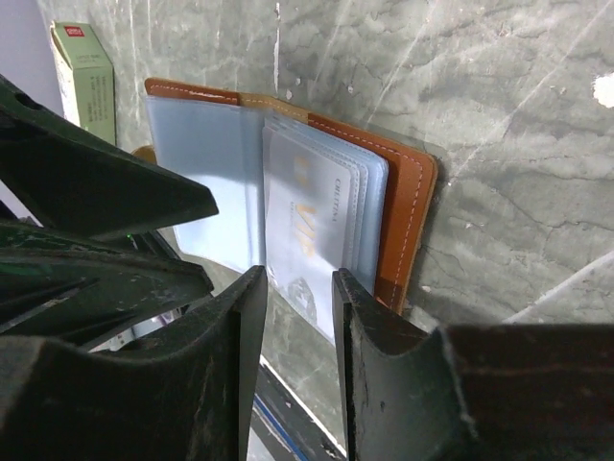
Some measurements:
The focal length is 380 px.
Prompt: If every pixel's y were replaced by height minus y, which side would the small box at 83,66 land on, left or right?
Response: left

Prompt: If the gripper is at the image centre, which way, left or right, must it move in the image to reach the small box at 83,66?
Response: left

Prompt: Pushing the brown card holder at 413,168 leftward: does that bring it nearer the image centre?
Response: yes

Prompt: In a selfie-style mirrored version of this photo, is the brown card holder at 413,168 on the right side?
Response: no

